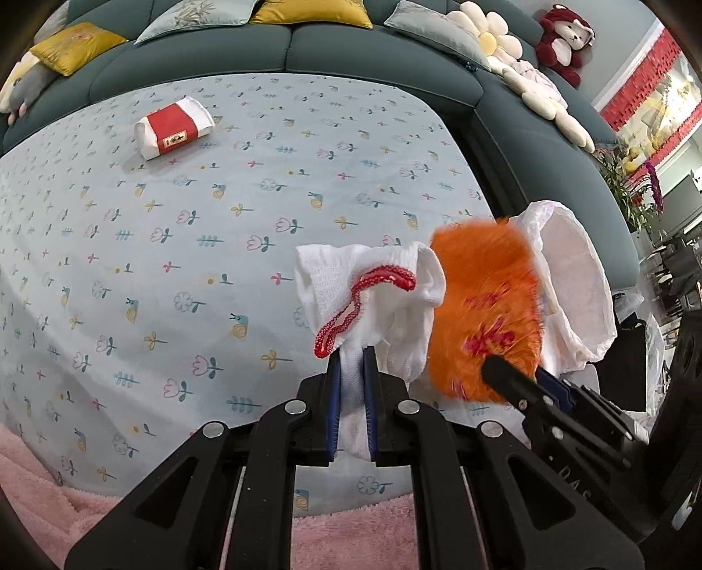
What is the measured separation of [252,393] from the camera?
0.170m

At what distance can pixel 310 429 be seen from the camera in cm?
7.3

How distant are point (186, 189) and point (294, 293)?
15.7 centimetres

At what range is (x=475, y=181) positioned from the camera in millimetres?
328

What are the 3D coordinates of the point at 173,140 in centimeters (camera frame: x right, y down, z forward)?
(-19.1, -15.6, 21.2)

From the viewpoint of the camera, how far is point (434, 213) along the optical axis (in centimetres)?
27.9

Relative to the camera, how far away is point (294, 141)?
0.275 meters

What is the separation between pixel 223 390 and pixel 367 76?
87.3cm

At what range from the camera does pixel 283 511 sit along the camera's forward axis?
0.133ft

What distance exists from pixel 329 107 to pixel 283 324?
306 mm

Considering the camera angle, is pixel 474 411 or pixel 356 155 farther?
pixel 356 155

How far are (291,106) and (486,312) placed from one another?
0.344 m

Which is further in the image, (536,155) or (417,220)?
(536,155)

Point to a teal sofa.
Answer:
(306, 48)

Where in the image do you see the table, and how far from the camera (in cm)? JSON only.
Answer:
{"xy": [263, 197], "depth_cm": 23.5}

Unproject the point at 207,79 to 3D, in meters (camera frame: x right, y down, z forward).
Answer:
(-0.241, -0.346, 0.304)

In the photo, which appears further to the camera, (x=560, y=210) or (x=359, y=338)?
(x=560, y=210)

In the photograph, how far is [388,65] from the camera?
0.630 meters

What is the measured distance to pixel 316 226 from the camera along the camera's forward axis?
236mm
